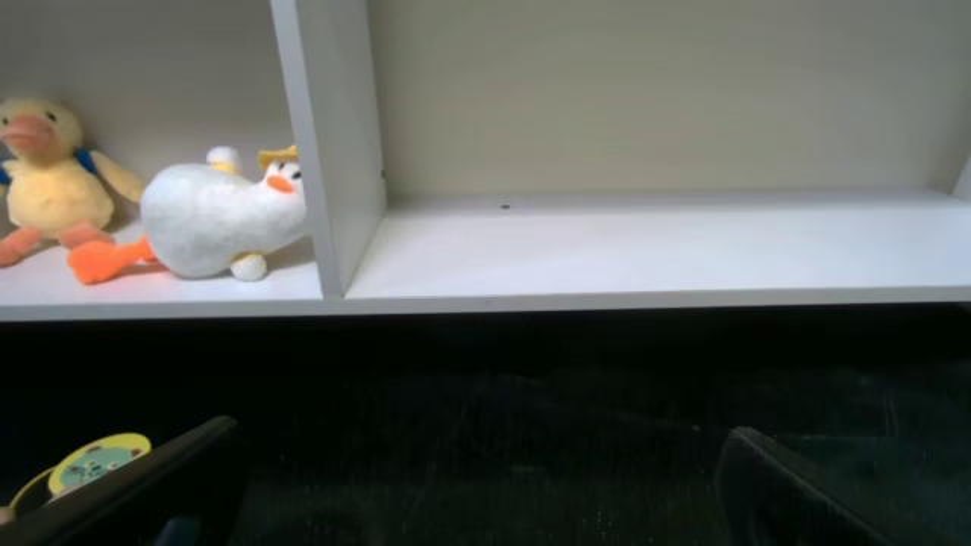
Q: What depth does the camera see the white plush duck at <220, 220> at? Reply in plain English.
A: 32.0 centimetres or so.
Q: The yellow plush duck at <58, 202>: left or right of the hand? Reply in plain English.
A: For the yellow plush duck at <58, 202>, it's left.
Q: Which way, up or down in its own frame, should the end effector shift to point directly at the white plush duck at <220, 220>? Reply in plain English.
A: Shift down.
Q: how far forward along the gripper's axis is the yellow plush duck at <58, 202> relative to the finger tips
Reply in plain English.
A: Still 28.4 centimetres.
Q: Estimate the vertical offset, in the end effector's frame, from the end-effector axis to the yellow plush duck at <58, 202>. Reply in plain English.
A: Move the gripper 5.6 centimetres down.
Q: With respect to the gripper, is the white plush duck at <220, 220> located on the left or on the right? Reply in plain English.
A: Left for the white plush duck at <220, 220>.
